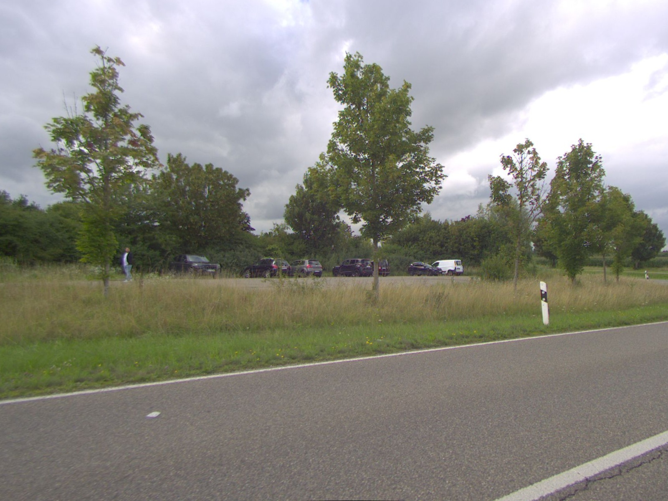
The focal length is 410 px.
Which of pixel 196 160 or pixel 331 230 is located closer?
pixel 196 160

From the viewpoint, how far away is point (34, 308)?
28.5ft

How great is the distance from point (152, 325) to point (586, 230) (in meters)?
20.1

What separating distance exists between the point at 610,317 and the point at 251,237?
35057 millimetres

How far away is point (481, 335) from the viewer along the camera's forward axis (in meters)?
7.75

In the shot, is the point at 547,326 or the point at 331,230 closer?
the point at 547,326

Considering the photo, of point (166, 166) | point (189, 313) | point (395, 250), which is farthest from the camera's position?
point (395, 250)

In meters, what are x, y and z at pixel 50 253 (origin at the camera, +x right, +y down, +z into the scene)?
(-17.37, 0.17, 26.30)

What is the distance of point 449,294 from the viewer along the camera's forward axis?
1319cm

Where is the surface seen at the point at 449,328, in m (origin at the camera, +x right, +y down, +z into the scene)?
(2.36, 1.52, 8.24)

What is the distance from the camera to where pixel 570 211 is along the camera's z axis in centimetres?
2032

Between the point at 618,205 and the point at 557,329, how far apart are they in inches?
832

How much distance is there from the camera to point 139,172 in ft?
35.7

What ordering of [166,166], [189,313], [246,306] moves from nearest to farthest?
[189,313]
[246,306]
[166,166]

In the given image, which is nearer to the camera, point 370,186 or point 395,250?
point 370,186

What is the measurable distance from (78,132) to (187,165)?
88.4 feet

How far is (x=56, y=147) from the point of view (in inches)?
369

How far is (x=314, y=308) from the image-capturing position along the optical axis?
1037 centimetres

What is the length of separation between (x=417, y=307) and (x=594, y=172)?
49.6 feet

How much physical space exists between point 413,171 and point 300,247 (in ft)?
112

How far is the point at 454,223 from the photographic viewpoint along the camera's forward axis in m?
55.8

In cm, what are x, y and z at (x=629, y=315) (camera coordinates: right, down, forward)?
(797, 168, 1064)

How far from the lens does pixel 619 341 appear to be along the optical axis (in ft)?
23.7
